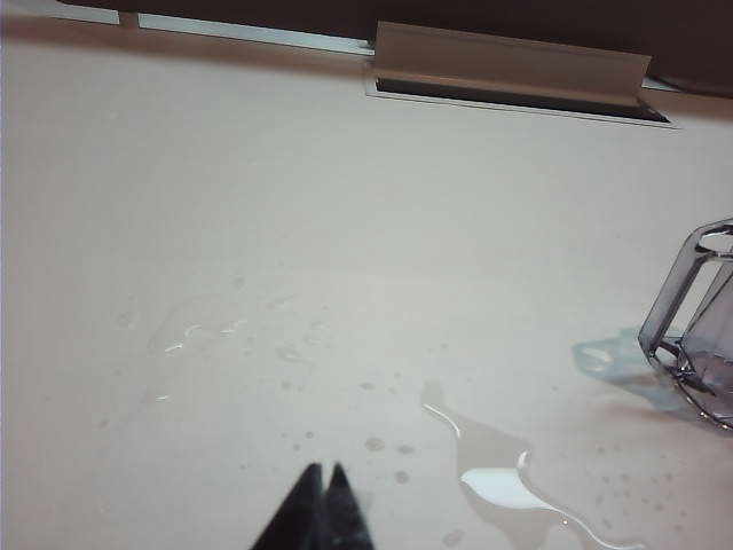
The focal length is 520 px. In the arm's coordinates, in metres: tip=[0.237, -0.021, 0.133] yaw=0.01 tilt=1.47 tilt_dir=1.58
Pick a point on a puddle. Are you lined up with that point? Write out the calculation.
Puddle: pixel (498, 465)
Going straight down, the gripper lands: below the picture
Offset right in the picture ≈ 0.077 m
Offset up in the picture ≈ 0.091 m
Picture right, in the arm's axes = (cos(yaw), sin(yaw)) = (cos(0.01), sin(0.01)) = (1.000, 0.010)
Picture up, in the arm's axes = (-sin(yaw), cos(yaw)) = (-0.010, 1.000)
Move = offset right * picture right + offset up * picture up = 0.077 * (1.000, 0.010) + 0.091 * (-0.010, 1.000) = (0.076, 0.092) m
Target = tip + move = (0.237, -0.021) + (0.076, 0.092) = (0.313, 0.071) m
Distance to move = sqrt(0.076^2 + 0.092^2) = 0.119 m
Lined up (within 0.02 m)? 0.119 >= 0.02, so no
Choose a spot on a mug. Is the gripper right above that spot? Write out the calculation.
Mug: pixel (700, 320)
Going straight down, the gripper lands: below the picture
Offset right in the picture ≈ 0.186 m
Offset up in the picture ≈ 0.160 m
Picture right, in the arm's axes = (cos(yaw), sin(yaw)) = (cos(0.01), sin(0.01)) = (1.000, 0.010)
Picture up, in the arm's axes = (-sin(yaw), cos(yaw)) = (-0.010, 1.000)
Move = offset right * picture right + offset up * picture up = 0.186 * (1.000, 0.010) + 0.160 * (-0.010, 1.000) = (0.184, 0.162) m
Target = tip + move = (0.237, -0.021) + (0.184, 0.162) = (0.421, 0.141) m
Distance to move = sqrt(0.184^2 + 0.162^2) = 0.245 m
Lined up (within 0.02 m)? 0.245 >= 0.02, so no
